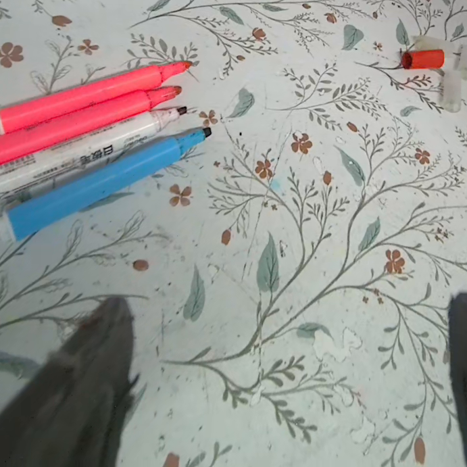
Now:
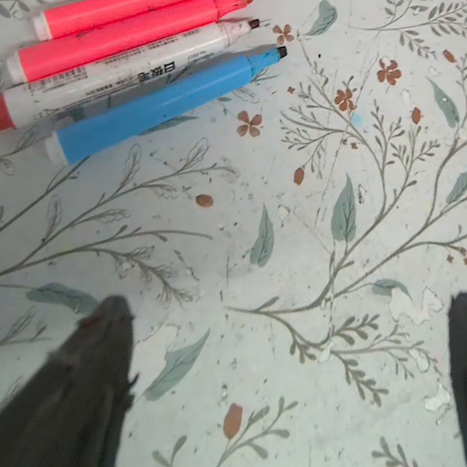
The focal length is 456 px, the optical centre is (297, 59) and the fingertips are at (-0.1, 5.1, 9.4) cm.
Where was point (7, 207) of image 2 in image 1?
out of view
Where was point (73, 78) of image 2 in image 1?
[22, 163]
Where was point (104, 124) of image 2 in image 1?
[48, 203]
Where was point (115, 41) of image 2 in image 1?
[60, 132]
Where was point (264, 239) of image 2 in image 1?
[196, 295]
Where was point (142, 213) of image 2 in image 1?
[83, 281]
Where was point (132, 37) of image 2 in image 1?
[75, 127]
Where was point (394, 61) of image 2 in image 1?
[305, 134]
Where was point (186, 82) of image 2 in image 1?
[123, 162]
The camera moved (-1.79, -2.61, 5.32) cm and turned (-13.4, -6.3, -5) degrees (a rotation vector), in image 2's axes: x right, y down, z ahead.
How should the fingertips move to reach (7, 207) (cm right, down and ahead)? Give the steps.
In image 1: out of view, so can't triangulate
Depth: about 19.2 cm
Right of the camera: about -12.1 cm
Down from the camera: about 5.8 cm
From the fingertips = (right, down, depth) - fingertips = (-12.1, 5.8, 19.2) - (-0.1, 5.1, 9.4) = (-12.0, 0.7, 9.8) cm
Between the fingers? no
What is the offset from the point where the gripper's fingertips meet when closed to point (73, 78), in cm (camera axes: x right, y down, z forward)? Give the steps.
In image 1: (22, 163)
Lens distortion: small, but non-square pixels can throw off triangulation
Depth: about 20.3 cm
Right of the camera = (x - centre x) * depth / focal length = (73 - 297) * 20.3 / 456 = -10.0 cm
Down from the camera = (y - centre y) * depth / focal length = (78 - 59) * 20.3 / 456 = 0.8 cm
From the fingertips = (right, down, depth) - fingertips = (-10.0, 0.8, 20.3) - (-0.1, 5.1, 9.4) = (-9.9, -4.3, 10.9) cm
Between the fingers? no
